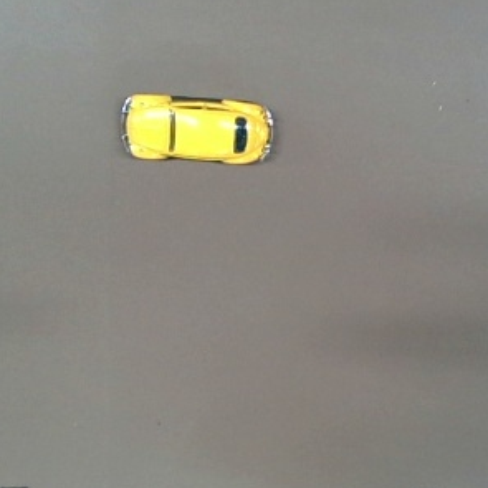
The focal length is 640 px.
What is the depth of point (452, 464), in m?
0.578
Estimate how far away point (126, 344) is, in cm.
54.6
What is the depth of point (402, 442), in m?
0.572
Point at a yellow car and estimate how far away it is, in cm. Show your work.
Location: (166, 126)
Edge pixels: (124, 125), (272, 132)
Size in pixels = sqrt((272 - 124)^2 + (132 - 125)^2) = 148 px
Actual size ≈ 11.0 cm
Distance from the camera = focal length * actual size / size in pixels = 640 * 11.0 / 148 = 47.6 cm
